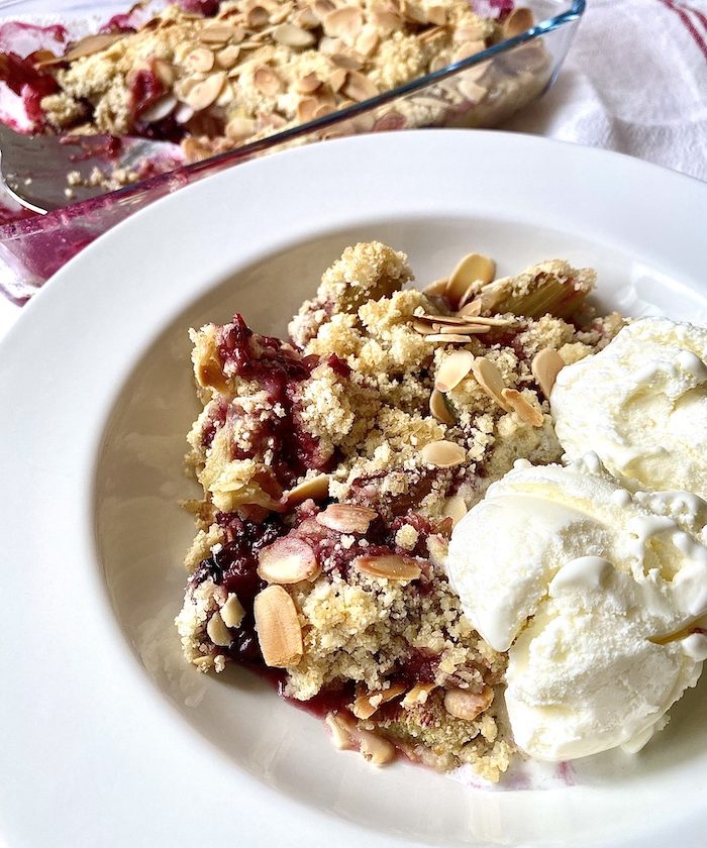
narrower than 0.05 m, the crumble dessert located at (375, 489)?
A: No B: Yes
A
